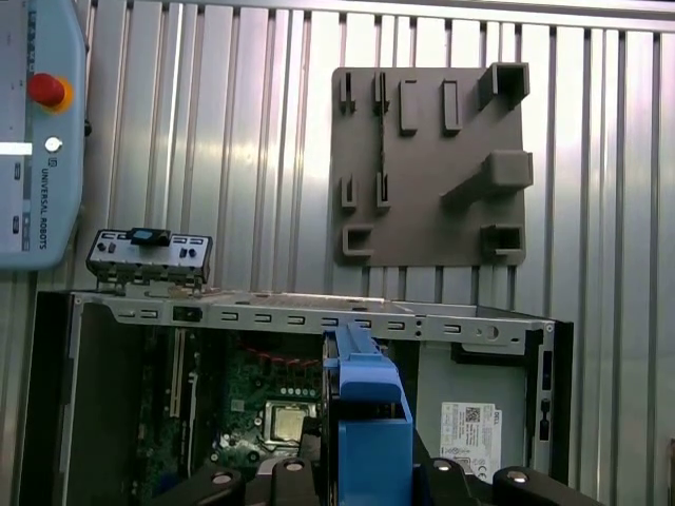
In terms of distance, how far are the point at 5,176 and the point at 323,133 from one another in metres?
0.323

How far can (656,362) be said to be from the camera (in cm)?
45.2

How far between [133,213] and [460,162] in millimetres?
357

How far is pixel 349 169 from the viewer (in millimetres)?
449

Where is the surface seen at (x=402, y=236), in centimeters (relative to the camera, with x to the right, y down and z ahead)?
(6.9, -2.3, 44.6)

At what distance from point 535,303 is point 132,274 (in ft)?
1.303

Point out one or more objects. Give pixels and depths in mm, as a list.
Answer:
- teach pendant (38, 127): 407 mm

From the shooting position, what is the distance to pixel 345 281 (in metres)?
0.448

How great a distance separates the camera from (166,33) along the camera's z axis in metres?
0.459

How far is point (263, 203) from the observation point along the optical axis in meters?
0.451

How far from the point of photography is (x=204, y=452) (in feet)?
1.239

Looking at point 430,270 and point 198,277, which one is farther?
point 430,270

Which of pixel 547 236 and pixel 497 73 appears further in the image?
pixel 547 236

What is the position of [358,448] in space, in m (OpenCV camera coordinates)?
(0.005, 0.051, 0.111)

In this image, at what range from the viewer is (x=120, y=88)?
45.3cm

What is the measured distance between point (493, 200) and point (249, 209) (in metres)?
0.263

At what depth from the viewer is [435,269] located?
1.475 feet
